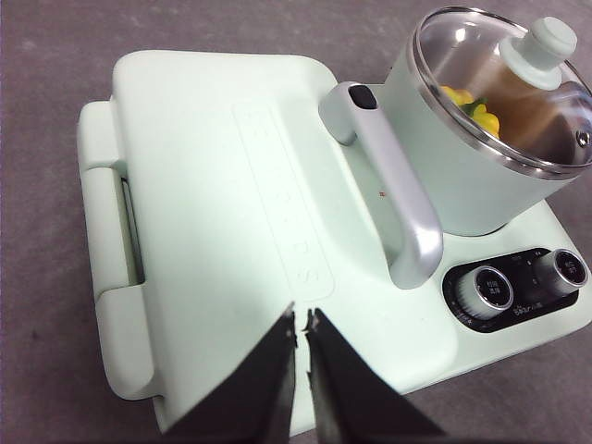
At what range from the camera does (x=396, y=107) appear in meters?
0.303

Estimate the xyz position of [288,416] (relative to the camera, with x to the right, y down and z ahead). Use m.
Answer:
(-0.004, 0.047, 0.102)

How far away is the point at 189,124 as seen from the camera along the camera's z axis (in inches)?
10.44

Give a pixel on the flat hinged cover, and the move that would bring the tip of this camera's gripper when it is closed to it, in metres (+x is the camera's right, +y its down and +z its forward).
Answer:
[223, 203], offset (-0.047, -0.040, 0.120)

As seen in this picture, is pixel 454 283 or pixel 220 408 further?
pixel 454 283

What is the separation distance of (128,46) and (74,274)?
0.236 m

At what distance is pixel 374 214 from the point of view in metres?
0.264

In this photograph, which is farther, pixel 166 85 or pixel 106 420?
pixel 166 85

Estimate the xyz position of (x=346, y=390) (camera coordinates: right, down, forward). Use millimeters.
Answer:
(8, 31, 78)

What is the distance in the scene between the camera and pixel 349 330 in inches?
8.91

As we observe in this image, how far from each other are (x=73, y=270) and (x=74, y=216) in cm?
4.2

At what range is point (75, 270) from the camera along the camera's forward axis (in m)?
0.287

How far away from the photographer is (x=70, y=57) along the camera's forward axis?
0.376 m

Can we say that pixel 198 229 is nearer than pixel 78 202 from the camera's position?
Yes

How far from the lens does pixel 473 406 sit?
32.4cm

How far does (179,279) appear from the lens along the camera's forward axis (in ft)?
0.700

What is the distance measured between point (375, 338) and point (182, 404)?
0.337 ft

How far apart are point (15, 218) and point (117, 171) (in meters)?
0.101
